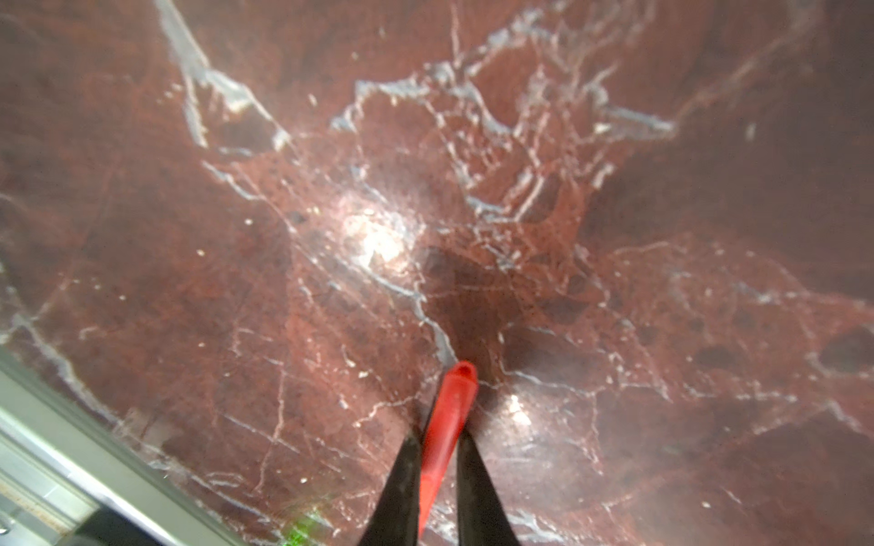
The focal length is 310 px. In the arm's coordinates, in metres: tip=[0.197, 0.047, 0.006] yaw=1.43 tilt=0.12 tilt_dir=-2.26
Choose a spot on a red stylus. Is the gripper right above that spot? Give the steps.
Red stylus: at (459, 385)
Going straight down, the gripper lands at: (436, 444)
Gap right in the picture ~ 0.007 m
Gap up in the picture ~ 0.024 m
Picture right, in the arm's axes = (cos(yaw), sin(yaw)) = (cos(1.43), sin(1.43)) = (0.140, 0.990)
Picture up, in the arm's axes = (-sin(yaw), cos(yaw)) = (-0.990, 0.140)
Move = gap right * picture right + gap up * picture up = 0.007 * (0.140, 0.990) + 0.024 * (-0.990, 0.140) = (-0.023, 0.010) m
New position = tip + move = (0.197, 0.047) + (-0.023, 0.010) = (0.174, 0.057) m
Distance to move = sqrt((-0.023)**2 + 0.010**2) = 0.025 m
Lined up (within 0.02 m)? 0.025 >= 0.02, so no
